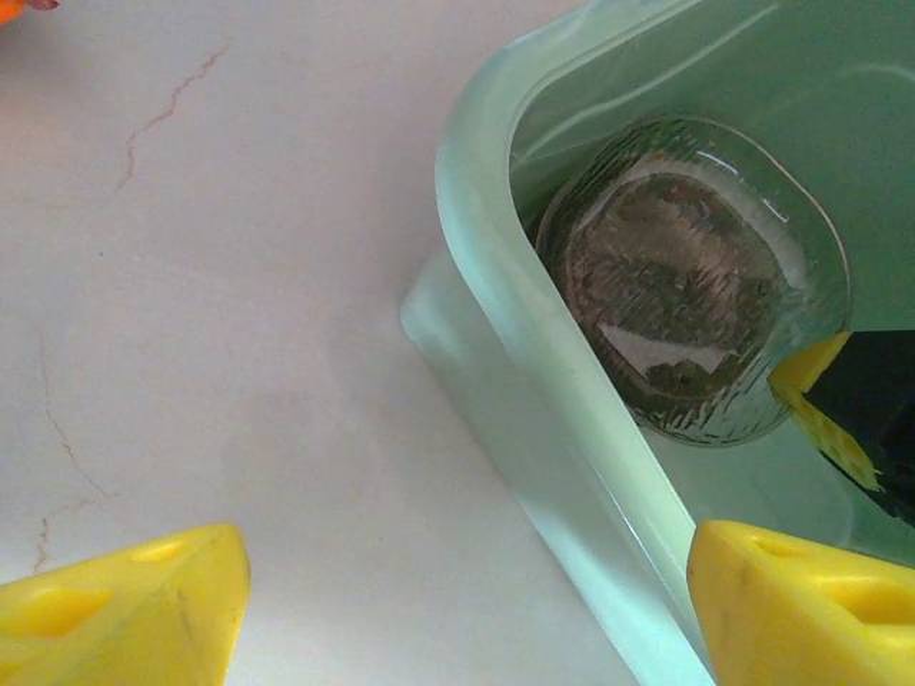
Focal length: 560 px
Self-check: in my camera frame, up or down to aim at the smooth mint plastic bin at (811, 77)?

up

Is the smooth mint plastic bin on the gripper's right or left side?

right

find the forward offset of the smooth mint plastic bin from the fingertips along the gripper's axis
Report lengths in m. Number only.

0.225

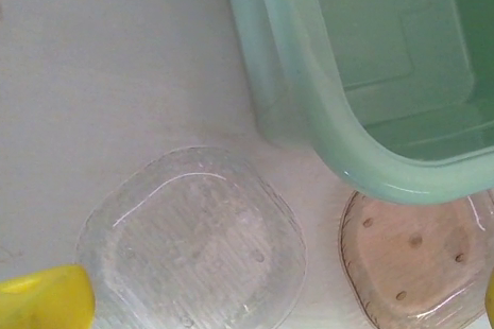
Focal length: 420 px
Is the smooth mint plastic bin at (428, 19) on the gripper's right or left side?

right

find the forward offset of the smooth mint plastic bin from the fingertips along the gripper's axis
Report lengths in m. Number only.

0.300

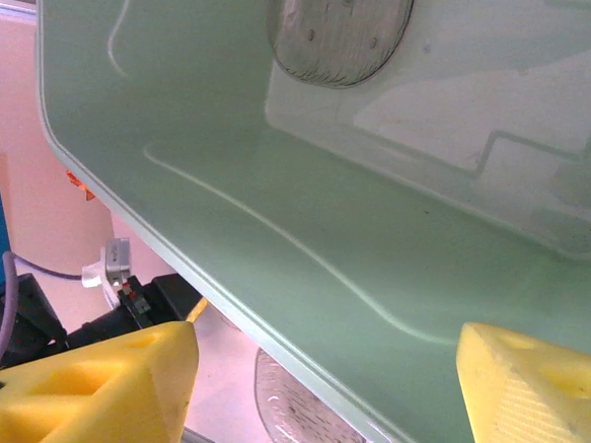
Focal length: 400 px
Is the bumpy grey plate at (341, 9) on the gripper's right or left side?

right

find the forward offset of the bumpy grey plate at (341, 9) from the fingertips along the gripper's axis
Report lengths in m. Number only.

0.291

